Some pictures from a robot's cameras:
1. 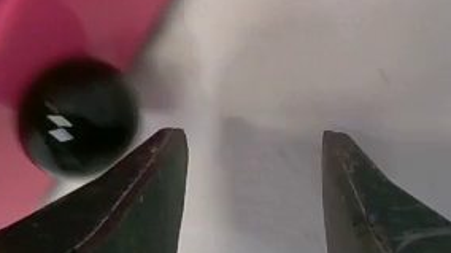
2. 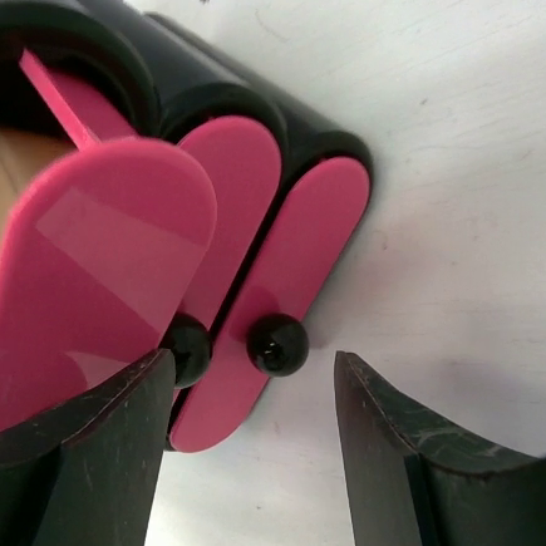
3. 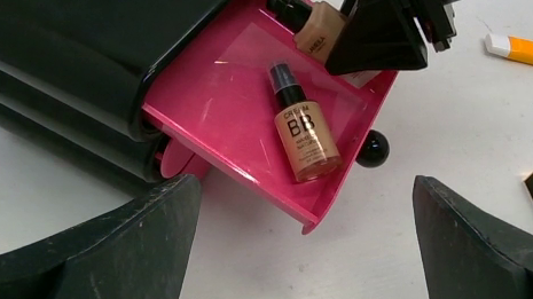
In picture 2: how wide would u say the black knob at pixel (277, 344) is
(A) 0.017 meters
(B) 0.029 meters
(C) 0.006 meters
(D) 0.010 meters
(B) 0.029 meters
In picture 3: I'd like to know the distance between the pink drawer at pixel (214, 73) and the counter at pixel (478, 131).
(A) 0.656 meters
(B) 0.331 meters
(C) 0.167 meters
(B) 0.331 meters
